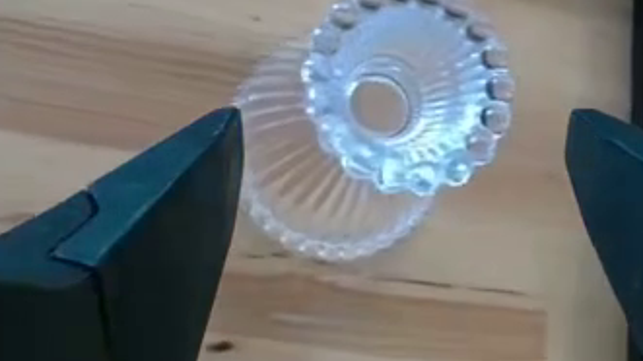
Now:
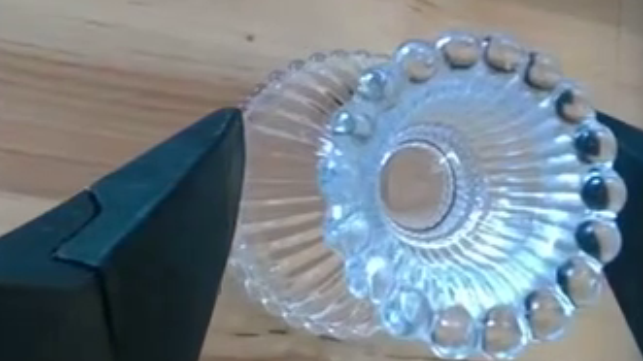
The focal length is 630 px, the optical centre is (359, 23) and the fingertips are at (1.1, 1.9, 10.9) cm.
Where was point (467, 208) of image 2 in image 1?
[416, 114]
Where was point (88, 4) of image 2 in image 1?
out of view
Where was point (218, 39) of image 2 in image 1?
[231, 20]
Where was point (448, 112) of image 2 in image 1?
[403, 42]
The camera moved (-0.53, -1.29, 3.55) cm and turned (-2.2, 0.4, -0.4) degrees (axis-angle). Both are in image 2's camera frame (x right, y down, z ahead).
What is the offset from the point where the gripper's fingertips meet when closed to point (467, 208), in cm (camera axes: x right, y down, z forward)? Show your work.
In image 1: (416, 114)
Lens distortion: small
Corrected for the turn = (416, 114) rotated by (2.2, -0.4, 0.4) degrees = (411, 90)
Parallax in y = 90 - 208 = -118 px
Pixels from centre = 90 - 23 = 67 px
Depth = (focal length · move down - pixels from centre · move ahead) / parallax = (630 · (-1.29) - 67 · 3.55) / (-118) = (-812.7 - 237.85) / (-118) = -1050.55 / (-118) = 8.9 cm
Right of the camera = (x - centre x) · depth / focal length = (467 - 359) · 8.9 / 630 = 1.5 cm
Down from the camera = (y - centre y) · depth / focal length = (208 - 23) · 8.9 / 630 = 2.6 cm
Offset = (right, down, depth) - fingertips = (1.5, 2.6, 8.9) - (1.1, 1.9, 10.9) = (0.4, 0.7, -2.0) cm
Between the fingers? yes
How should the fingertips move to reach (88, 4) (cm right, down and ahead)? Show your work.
In image 1: out of view, so can't triangulate
Depth by eye ≈ 15.4 cm
Right of the camera = (x - centre x) · depth / focal length = (88 - 359) · 15.4 / 630 = -6.6 cm
Down from the camera = (y - centre y) · depth / focal length = (4 - 23) · 15.4 / 630 = -0.5 cm
Offset = (right, down, depth) - fingertips = (-6.6, -0.5, 15.4) - (1.1, 1.9, 10.9) = (-7.7, -2.4, 4.5) cm
Between the fingers? no
